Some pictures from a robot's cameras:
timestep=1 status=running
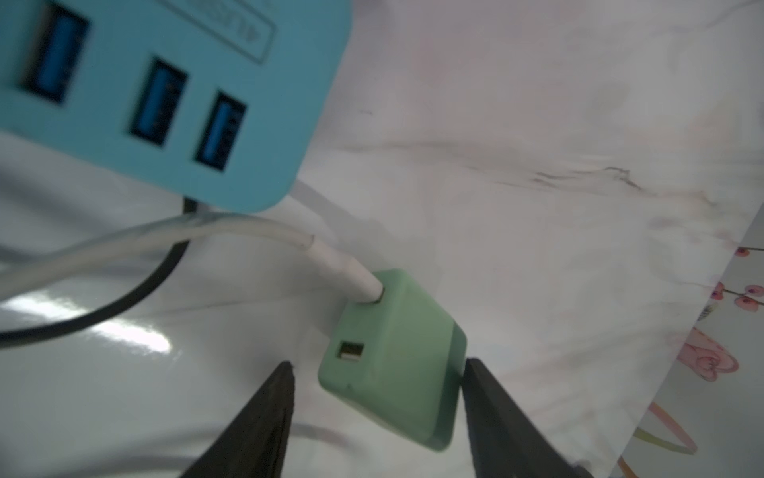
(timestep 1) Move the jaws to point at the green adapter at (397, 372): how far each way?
Right 0.01 m, up 0.02 m
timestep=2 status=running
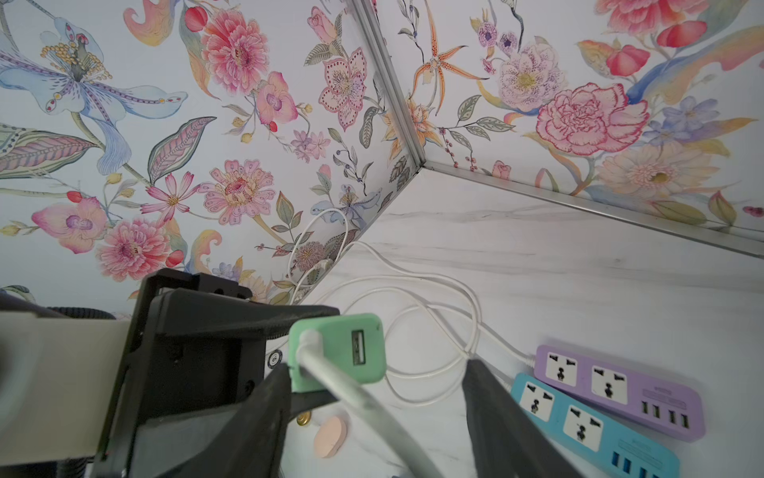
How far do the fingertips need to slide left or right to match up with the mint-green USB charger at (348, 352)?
Left 0.01 m
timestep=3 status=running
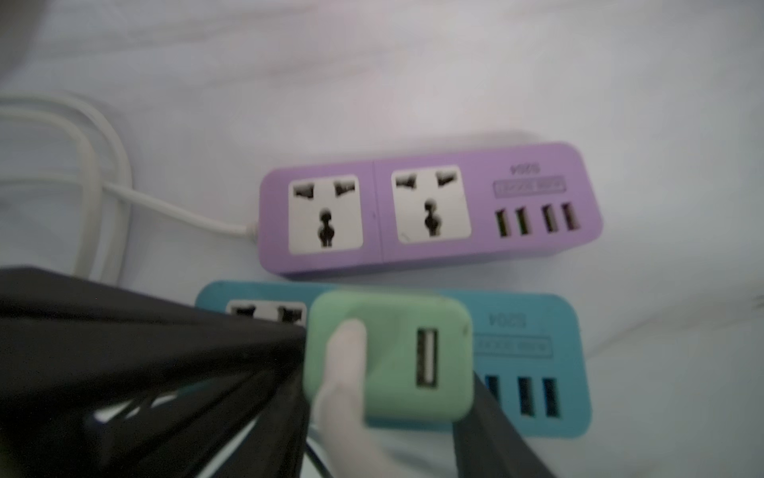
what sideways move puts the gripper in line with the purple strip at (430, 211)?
Right 0.03 m
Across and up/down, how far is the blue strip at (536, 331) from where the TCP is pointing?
Right 0.07 m, up 0.00 m
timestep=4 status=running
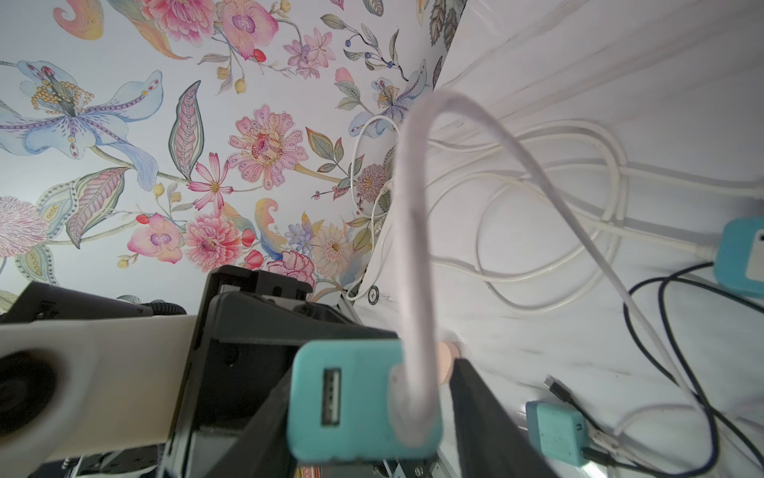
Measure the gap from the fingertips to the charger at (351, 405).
Approx. 0.03 m
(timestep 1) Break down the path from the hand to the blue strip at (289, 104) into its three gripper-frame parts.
Left 0.02 m, up 0.08 m, back 0.00 m
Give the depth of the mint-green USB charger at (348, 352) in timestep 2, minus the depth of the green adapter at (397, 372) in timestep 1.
0.03 m
